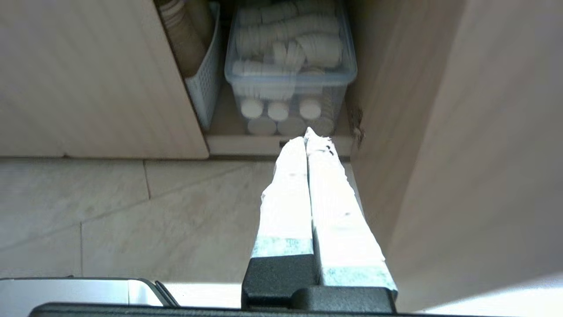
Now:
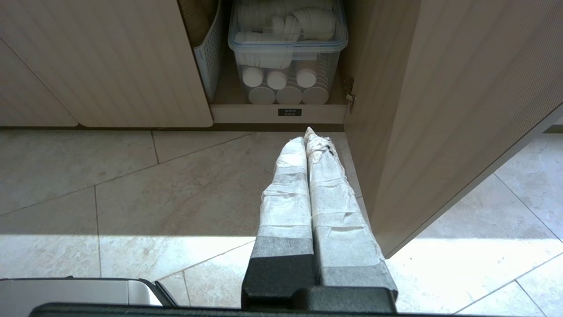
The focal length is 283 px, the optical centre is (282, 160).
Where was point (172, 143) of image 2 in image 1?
[165, 175]
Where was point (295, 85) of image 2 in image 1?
[298, 116]
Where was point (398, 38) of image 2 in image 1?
[418, 87]
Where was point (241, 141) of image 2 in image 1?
[240, 173]
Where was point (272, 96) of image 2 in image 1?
[273, 127]
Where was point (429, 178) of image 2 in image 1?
[456, 259]
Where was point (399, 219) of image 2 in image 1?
[415, 286]
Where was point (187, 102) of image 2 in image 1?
[181, 135]
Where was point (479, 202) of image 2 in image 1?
hidden
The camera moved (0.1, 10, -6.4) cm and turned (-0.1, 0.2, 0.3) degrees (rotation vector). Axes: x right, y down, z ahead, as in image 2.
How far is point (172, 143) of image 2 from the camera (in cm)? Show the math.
Same point in image 1: (165, 175)
Lens distortion: small
Without the rotation = (165, 175) rotated by (0.1, -0.2, -0.3) degrees = (164, 175)
Shift in y = 175 - 143 = 32 px
Pixels from centre = 175 - 160 = 15 px
Depth = (focal length * move down - pixels from centre * move ahead) / shift = (283 * 10 - 15 * (-6.4)) / 32 = (2830 - (-96)) / 32 = 2926 / 32 = 91.4 cm
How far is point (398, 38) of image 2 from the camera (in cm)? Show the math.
Same point in image 1: (418, 87)
Lens distortion: small
Without the rotation = (418, 87) rotated by (0.1, -0.2, -0.3) degrees = (416, 86)
Shift in y = 86 - 38 = 48 px
Pixels from centre = 86 - 160 = -74 px
Depth = (focal length * move down - pixels from centre * move ahead) / shift = (283 * 10 - (-74) * (-6.4)) / 48 = (2830 - 473.6) / 48 = 2356.4 / 48 = 49.1 cm
